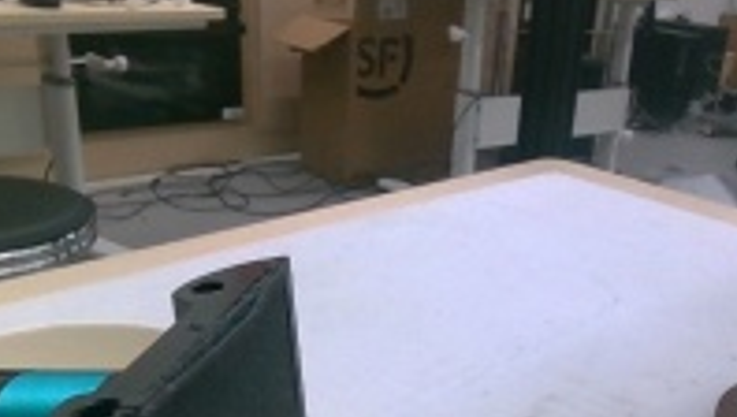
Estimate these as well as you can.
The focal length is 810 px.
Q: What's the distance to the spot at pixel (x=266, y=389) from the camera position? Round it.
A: approximately 0.09 meters
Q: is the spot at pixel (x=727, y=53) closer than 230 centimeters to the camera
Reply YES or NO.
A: NO
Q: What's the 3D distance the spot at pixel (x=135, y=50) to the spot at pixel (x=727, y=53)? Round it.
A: approximately 2.94 meters
